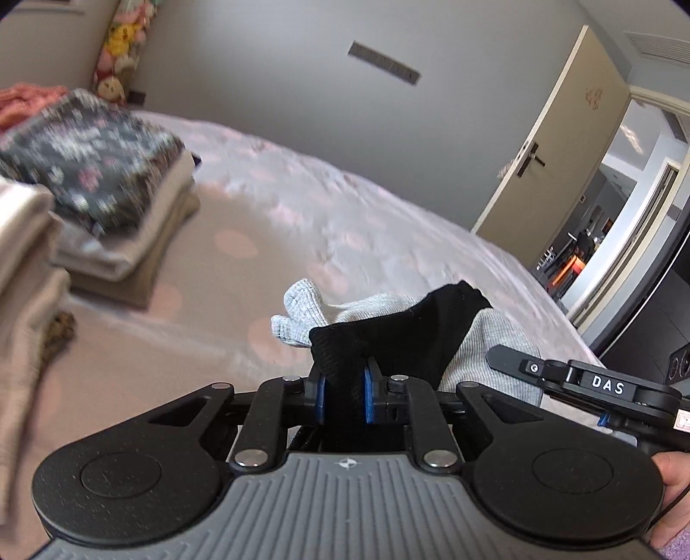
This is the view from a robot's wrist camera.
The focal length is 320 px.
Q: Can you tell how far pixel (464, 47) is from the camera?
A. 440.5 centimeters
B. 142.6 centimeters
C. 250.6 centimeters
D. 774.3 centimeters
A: B. 142.6 centimeters
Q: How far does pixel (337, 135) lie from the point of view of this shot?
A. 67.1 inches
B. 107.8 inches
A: A. 67.1 inches
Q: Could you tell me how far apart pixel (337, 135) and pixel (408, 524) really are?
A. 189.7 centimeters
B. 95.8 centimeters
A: A. 189.7 centimeters
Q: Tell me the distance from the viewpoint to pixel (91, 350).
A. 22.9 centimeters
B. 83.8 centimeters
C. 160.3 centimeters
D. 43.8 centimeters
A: A. 22.9 centimeters
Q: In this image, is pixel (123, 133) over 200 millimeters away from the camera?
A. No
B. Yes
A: B. Yes
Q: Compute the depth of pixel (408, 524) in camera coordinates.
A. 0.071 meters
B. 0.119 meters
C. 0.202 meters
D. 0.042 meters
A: D. 0.042 meters
